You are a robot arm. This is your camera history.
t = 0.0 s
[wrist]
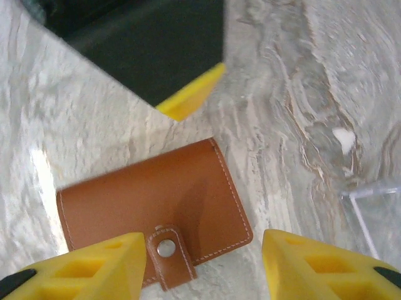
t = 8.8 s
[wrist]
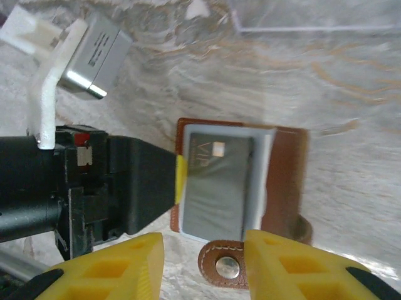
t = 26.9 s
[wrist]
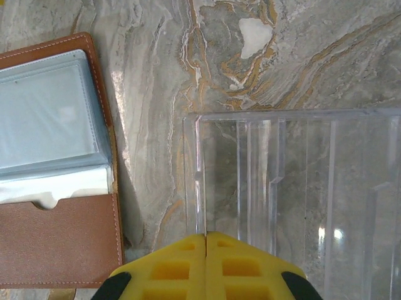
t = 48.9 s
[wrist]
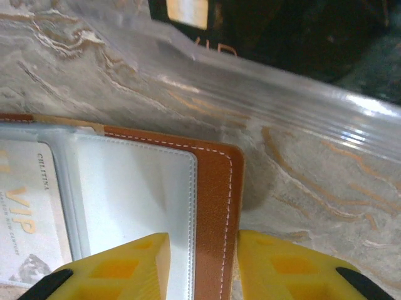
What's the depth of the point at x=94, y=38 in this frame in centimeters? About 9.7cm.
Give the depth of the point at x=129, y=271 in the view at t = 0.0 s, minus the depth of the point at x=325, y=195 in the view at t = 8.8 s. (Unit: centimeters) -9.9cm.
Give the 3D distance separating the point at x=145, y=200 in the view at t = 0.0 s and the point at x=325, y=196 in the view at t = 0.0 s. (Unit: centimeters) About 13.3cm.
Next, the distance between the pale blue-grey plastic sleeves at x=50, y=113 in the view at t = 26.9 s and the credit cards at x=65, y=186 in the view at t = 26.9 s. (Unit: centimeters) About 4.9cm.
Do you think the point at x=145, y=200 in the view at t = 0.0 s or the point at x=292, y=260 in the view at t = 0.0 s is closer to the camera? The point at x=292, y=260 in the view at t = 0.0 s.
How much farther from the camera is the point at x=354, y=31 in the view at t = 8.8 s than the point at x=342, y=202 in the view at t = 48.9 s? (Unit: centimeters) 6.3cm.
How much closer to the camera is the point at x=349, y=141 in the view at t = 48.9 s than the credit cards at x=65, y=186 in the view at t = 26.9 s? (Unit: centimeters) 7.2cm.
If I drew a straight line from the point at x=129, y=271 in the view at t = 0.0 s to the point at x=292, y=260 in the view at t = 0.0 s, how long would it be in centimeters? About 4.9cm.
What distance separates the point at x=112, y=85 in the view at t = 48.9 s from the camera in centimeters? About 10.2cm.
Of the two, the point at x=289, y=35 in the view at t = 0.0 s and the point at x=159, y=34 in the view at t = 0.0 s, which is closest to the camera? The point at x=159, y=34 in the view at t = 0.0 s.
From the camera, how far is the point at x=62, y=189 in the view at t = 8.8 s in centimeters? About 11.9cm.
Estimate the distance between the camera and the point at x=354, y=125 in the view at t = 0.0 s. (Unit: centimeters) About 20.0cm.
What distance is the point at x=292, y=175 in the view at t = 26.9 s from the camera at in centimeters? About 13.6cm.
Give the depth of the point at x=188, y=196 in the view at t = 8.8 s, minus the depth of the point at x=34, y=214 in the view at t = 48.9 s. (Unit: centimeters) 8.5cm.
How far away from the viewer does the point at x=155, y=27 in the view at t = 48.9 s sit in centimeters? About 9.0cm.
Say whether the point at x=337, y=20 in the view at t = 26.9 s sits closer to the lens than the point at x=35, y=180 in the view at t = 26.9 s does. Yep.
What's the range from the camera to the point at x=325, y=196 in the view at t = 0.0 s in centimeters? About 18.3cm.
